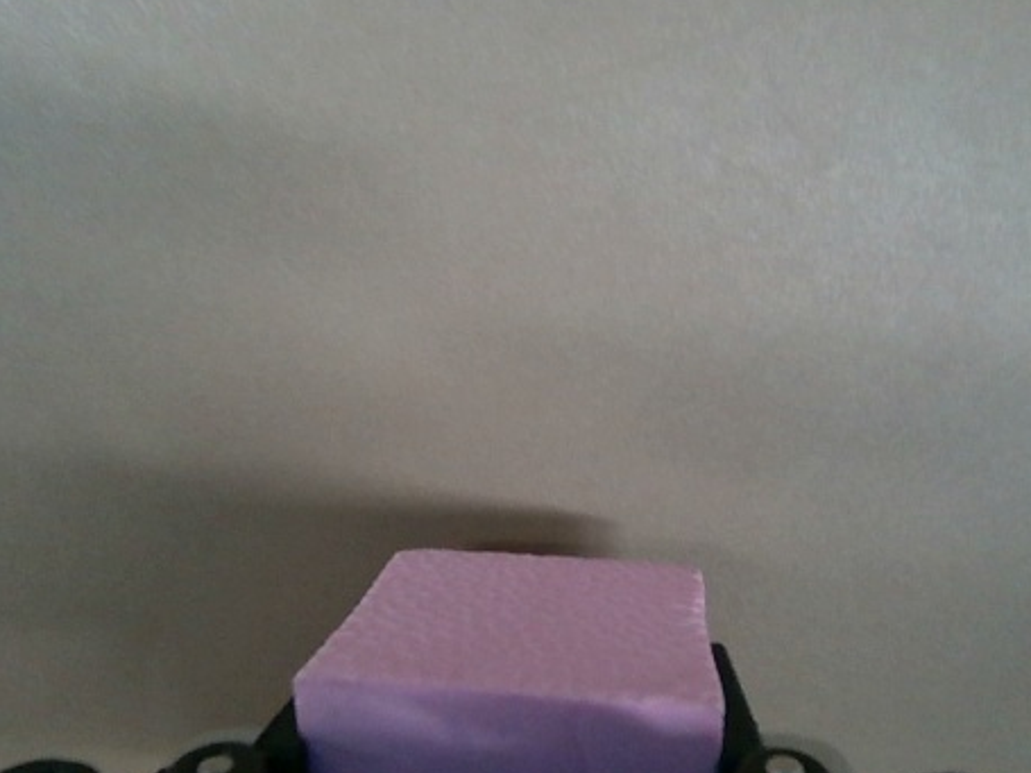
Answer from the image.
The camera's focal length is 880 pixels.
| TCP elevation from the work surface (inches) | 1.5 |
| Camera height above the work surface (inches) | 7.2 |
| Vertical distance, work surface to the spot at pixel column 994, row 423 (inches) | 0.0 |
